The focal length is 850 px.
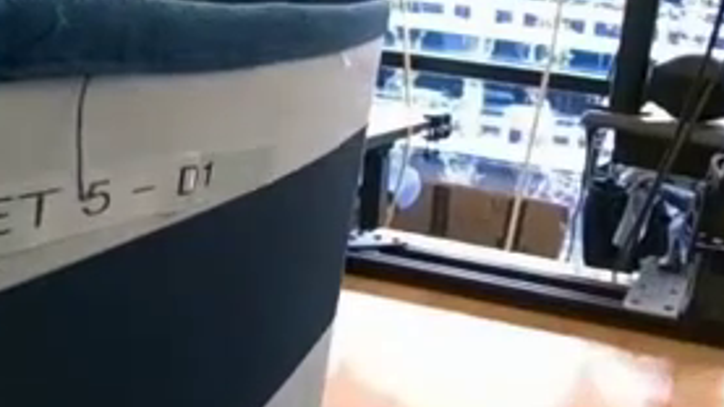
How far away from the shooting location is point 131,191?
0.418 ft

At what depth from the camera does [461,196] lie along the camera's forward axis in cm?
360.4

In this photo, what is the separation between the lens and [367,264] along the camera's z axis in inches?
34.56

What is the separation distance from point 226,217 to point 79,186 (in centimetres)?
4.9

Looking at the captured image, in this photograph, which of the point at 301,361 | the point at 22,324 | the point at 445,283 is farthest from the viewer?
the point at 445,283

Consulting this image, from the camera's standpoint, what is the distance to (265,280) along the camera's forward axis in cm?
19.6

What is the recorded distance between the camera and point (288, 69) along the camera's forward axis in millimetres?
173

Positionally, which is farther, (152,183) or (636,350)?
(636,350)

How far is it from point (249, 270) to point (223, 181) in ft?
0.11

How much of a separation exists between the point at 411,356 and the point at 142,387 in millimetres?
543

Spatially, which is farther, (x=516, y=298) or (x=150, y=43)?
(x=516, y=298)

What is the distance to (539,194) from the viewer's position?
3493 millimetres

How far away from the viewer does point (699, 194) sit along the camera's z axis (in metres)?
0.72

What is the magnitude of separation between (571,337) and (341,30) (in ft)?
1.96

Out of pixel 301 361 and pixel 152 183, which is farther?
pixel 301 361

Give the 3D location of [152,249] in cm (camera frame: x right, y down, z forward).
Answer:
(-3.2, 0.8, 13.9)

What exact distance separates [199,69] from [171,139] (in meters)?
0.01

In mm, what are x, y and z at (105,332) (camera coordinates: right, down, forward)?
(-38, 20, 133)

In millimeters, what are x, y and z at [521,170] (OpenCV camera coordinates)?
(664, -134, 3493)

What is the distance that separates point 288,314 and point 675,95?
3.392 ft

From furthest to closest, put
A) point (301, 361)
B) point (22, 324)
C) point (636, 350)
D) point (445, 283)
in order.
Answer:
1. point (445, 283)
2. point (636, 350)
3. point (301, 361)
4. point (22, 324)

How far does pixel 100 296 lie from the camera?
12.9 cm

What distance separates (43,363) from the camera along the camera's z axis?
12.0 cm
